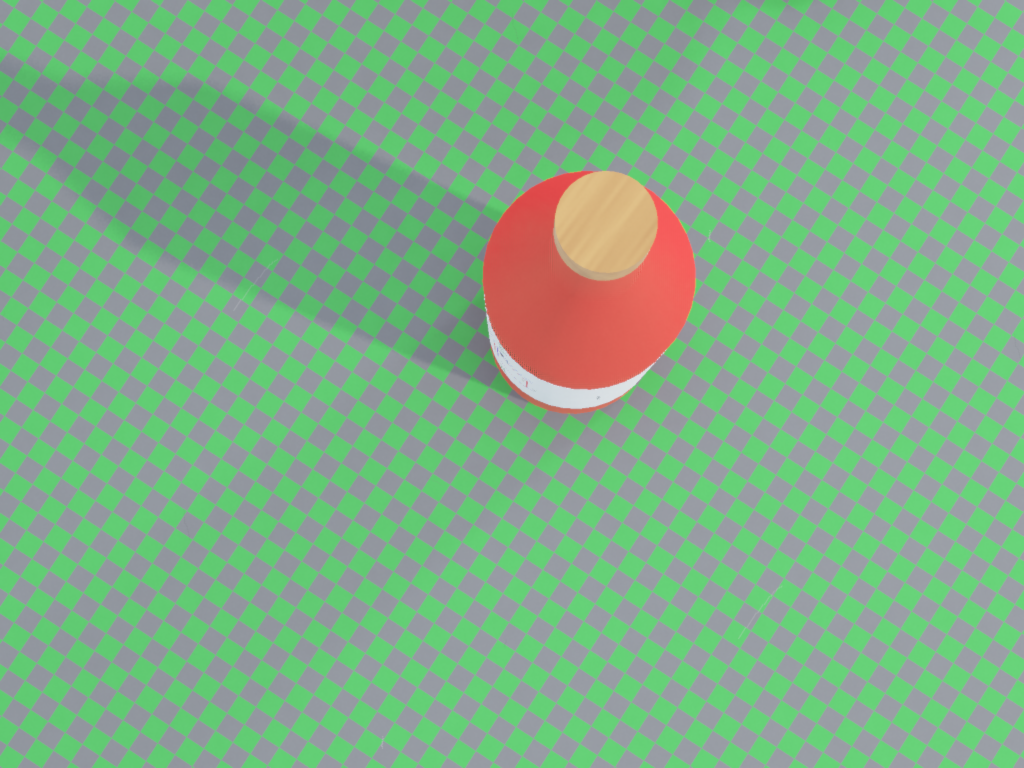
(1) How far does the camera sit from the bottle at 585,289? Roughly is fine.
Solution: 554 mm
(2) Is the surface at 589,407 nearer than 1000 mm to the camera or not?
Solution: Yes
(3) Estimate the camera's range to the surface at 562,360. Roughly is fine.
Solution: 615 mm
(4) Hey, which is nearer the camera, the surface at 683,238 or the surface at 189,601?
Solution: The surface at 683,238
